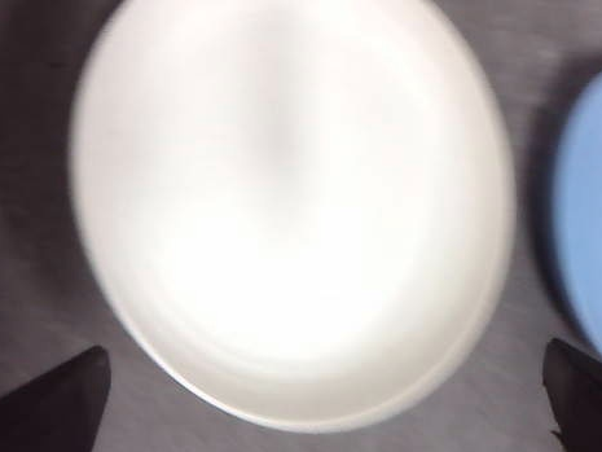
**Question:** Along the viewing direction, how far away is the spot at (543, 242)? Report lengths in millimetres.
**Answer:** Approx. 334 mm

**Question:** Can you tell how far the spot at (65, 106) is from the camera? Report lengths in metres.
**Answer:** Approx. 0.229 m

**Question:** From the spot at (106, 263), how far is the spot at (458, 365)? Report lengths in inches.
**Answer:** Approx. 7.4 in

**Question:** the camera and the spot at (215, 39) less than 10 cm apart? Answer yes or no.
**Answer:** No

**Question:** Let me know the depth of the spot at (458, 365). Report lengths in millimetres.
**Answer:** Approx. 306 mm

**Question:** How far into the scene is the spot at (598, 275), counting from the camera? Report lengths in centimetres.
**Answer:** Approx. 34.6 cm

